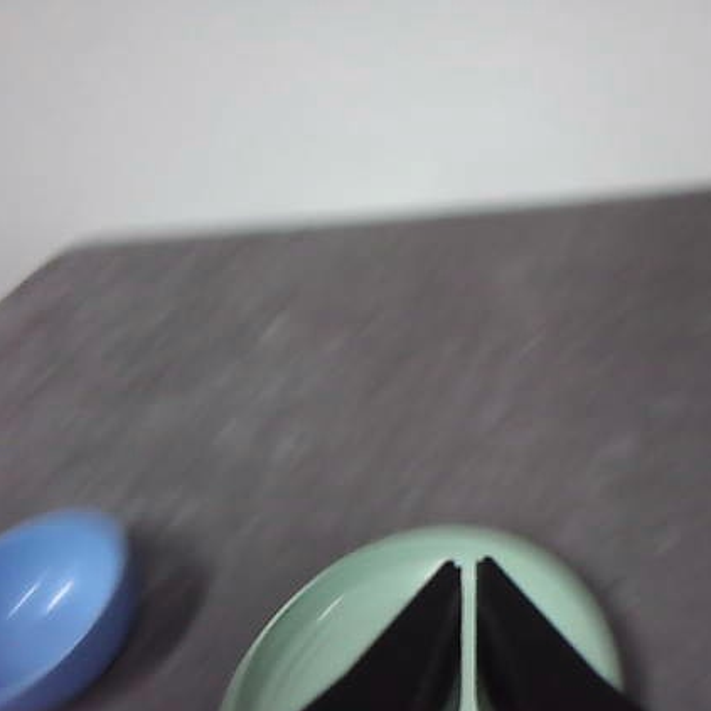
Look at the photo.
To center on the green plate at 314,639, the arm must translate left.
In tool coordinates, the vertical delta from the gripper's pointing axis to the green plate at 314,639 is 20.9 cm down.
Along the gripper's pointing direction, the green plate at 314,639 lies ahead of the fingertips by 24.9 cm.
